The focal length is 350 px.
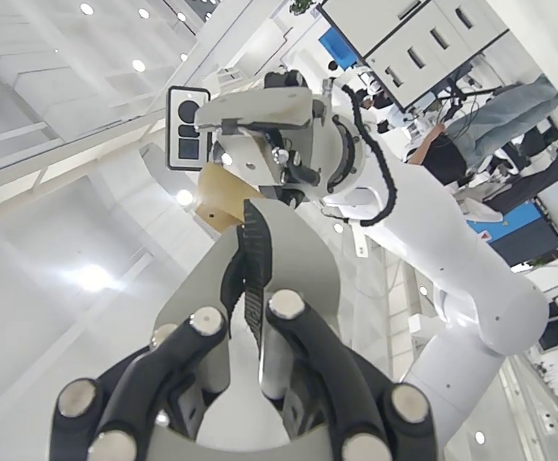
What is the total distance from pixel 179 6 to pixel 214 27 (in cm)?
221.2

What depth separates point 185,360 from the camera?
79mm

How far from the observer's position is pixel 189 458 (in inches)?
2.59

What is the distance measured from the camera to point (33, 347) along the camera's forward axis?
259.1 centimetres

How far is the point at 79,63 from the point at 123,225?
223.4cm

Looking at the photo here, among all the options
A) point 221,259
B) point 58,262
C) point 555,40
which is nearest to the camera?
point 221,259

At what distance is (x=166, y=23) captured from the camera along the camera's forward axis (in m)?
6.275

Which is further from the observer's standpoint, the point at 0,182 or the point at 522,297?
the point at 0,182

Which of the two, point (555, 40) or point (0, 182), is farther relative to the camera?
point (0, 182)

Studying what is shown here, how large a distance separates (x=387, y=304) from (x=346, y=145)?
6.401 m

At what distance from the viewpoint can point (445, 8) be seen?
5.167 feet

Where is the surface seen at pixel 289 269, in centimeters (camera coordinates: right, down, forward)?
(0.4, 1.1, 10.7)

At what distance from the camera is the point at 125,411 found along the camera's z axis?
0.222 feet

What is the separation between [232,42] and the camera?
198.97 inches

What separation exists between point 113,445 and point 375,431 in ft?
0.169

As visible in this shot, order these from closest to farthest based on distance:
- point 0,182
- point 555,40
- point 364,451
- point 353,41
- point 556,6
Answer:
point 364,451 → point 556,6 → point 555,40 → point 353,41 → point 0,182

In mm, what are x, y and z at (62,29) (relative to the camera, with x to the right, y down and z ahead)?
(-2938, -2787, 4232)

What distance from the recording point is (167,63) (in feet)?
18.958

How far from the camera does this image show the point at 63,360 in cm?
272.2

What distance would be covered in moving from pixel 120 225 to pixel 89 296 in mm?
947

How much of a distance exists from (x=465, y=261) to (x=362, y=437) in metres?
0.450

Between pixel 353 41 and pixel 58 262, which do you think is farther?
pixel 58 262

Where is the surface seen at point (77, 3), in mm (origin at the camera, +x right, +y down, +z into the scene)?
(-3035, -3503, 4717)
